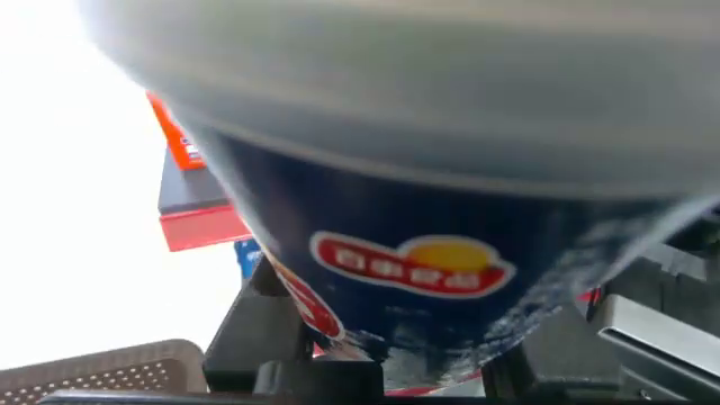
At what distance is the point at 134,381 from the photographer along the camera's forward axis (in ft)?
1.076
